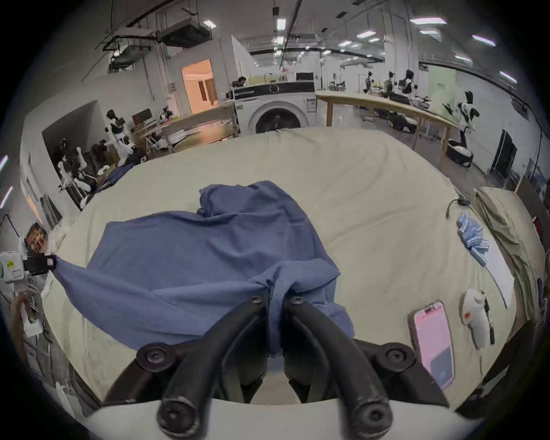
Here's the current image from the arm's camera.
Operator: Determine the distance from the point at [335, 201] to the point at [301, 112]. (Unit: centimeters) Roughly is fine.
Robot: around 102 cm
Operator: Depth estimate for the point at [406, 155], please. (Unit: centimeters) Roughly is fine.
Robot: around 50 cm
Operator: How far is the point at [335, 201] from me, looking through this camera in centimeters? Roughly is fine.
Robot: around 34 cm
